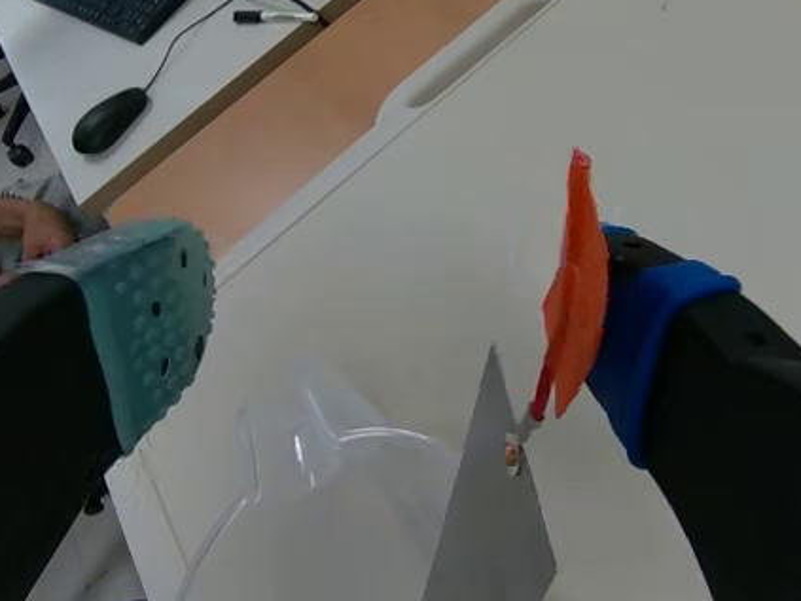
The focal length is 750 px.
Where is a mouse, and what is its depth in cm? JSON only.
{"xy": [114, 114], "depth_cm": 87.2}
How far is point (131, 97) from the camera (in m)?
0.89
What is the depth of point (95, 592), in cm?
138.1
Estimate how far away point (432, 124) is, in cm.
37.8
